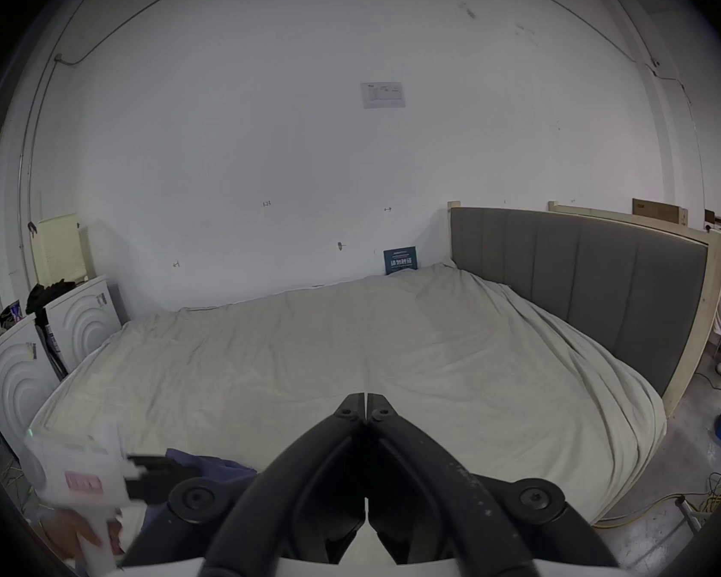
Compute the depth of the spot at pixel column 303, row 220 in camera coordinates.
Answer: 1186 millimeters
What's the camera-distance offset of the spot at pixel column 212, row 217 beyond the spot at pixel column 410, row 332?
Answer: 466 millimeters
What's the range from the camera to the spot at pixel column 376, row 342?
Answer: 637 millimeters
How far are the spot at pixel column 358, row 289 and the spot at pixel column 303, row 220 from each other?
Answer: 459 millimeters
